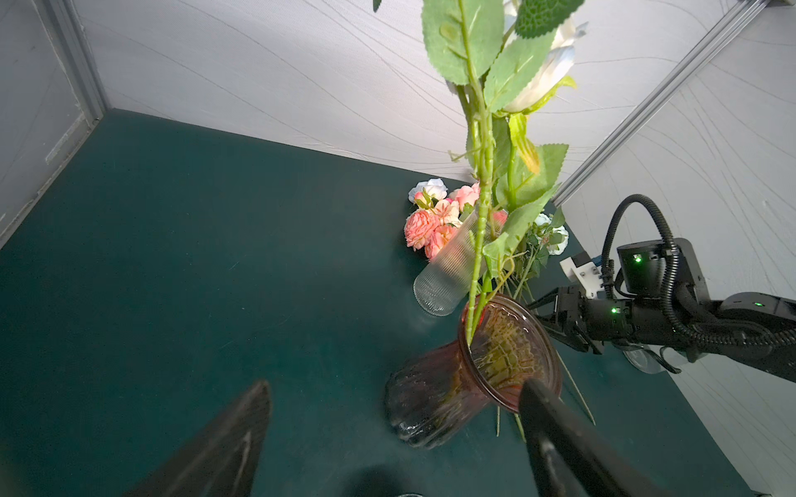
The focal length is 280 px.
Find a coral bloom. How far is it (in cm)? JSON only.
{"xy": [421, 223], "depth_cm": 51.2}
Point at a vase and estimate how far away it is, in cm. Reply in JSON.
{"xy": [446, 385], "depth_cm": 27.1}
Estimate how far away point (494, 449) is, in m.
0.39
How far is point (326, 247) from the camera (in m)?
0.49
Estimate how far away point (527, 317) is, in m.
0.26
